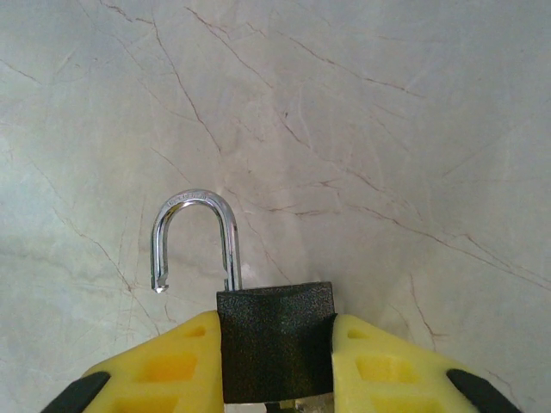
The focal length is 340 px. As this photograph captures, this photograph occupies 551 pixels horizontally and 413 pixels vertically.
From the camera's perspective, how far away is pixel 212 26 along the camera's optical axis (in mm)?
117

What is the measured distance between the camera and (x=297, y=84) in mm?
103

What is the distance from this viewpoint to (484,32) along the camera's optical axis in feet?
0.270

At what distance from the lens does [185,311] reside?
0.122m

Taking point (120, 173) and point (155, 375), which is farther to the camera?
point (120, 173)

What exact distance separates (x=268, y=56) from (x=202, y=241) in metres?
0.065

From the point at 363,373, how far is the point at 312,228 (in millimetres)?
44

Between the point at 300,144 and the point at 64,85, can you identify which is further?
the point at 64,85

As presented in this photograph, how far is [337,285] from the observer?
3.87 inches

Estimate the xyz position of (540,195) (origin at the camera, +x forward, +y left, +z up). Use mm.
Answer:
(78, -63, 3)

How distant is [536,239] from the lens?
0.078 m

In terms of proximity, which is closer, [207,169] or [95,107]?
[207,169]

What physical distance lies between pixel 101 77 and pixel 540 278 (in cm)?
16.4

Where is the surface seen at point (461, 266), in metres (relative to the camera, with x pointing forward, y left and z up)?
(0.085, -0.048, -0.015)

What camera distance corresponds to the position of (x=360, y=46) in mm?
95

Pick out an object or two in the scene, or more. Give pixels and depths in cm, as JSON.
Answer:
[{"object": "marbled tabletop", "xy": [387, 130], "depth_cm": 9.2}, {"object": "padlock", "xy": [275, 344], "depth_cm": 8.1}]

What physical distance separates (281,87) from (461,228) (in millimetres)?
65

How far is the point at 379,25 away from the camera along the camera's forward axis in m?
0.093
